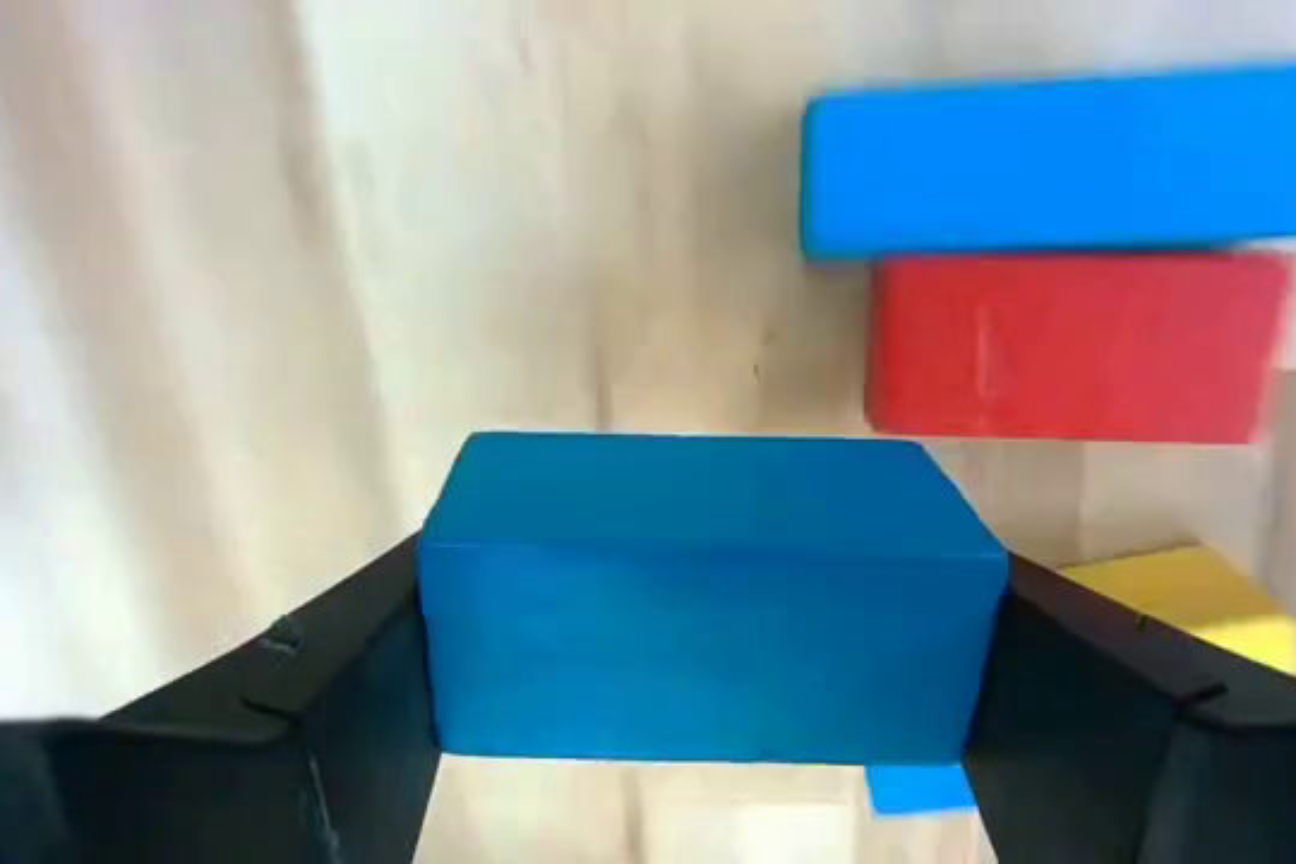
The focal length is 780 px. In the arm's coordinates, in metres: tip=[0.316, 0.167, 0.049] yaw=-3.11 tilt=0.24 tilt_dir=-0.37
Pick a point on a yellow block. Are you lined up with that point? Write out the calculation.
Yellow block: pixel (1179, 586)
Where the gripper would land: (706, 557)
Offset right in the image ≈ 0.081 m
Offset up in the image ≈ -0.020 m
Image right, in the arm's axes = (cos(yaw), sin(yaw)) = (cos(-3.11), sin(-3.11)) = (-1.000, -0.032)
Image up, in the arm's axes = (-sin(yaw), cos(yaw)) = (0.032, -1.000)
Move = offset right × image right + offset up × image up = 0.081 × (-1.000, -0.032) + (-0.020) × (0.032, -1.000) = (-0.082, 0.017) m
Target = tip + move = (0.316, 0.167) + (-0.082, 0.017) = (0.234, 0.184) m
Length of the move = √((-0.082)² + 0.017²) = 0.084 m
Lined up (within 0.02 m)? 0.084 ≥ 0.02, so no
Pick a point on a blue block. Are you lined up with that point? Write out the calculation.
Blue block: pixel (711, 598)
Where the gripper would land: (706, 557)
Offset right in the image ≈ 0.003 m
Offset up in the image ≈ 0.007 m (measured parallel to the ground, though from here the point appears below the landing spot)
Image right, in the arm's axes = (cos(yaw), sin(yaw)) = (cos(-3.11), sin(-3.11)) = (-1.000, -0.032)
Image up, in the arm's axes = (-sin(yaw), cos(yaw)) = (0.032, -1.000)
Move = offset right × image right + offset up × image up = 0.003 × (-1.000, -0.032) + 0.007 × (0.032, -1.000) = (-0.003, -0.007) m
Target = tip + move = (0.316, 0.167) + (-0.003, -0.007) = (0.313, 0.160) m
Length of the move = √((-0.003)² + (-0.007)²) = 0.008 m
Lined up (within 0.02 m)? 0.008 < 0.02, so yes
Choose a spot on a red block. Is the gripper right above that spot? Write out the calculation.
Red block: pixel (1035, 346)
Where the gripper would land: (706, 557)
Offset right in the image ≈ 0.050 m
Offset up in the image ≈ 0.024 m
Image right, in the arm's axes = (cos(yaw), sin(yaw)) = (cos(-3.11), sin(-3.11)) = (-1.000, -0.032)
Image up, in the arm's axes = (-sin(yaw), cos(yaw)) = (0.032, -1.000)
Move = offset right × image right + offset up × image up = 0.050 × (-1.000, -0.032) + 0.024 × (0.032, -1.000) = (-0.049, -0.026) m
Target = tip + move = (0.316, 0.167) + (-0.049, -0.026) = (0.267, 0.141) m
Length of the move = √((-0.049)² + (-0.026)²) = 0.055 m
Lined up (within 0.02 m)? 0.055 ≥ 0.02, so no
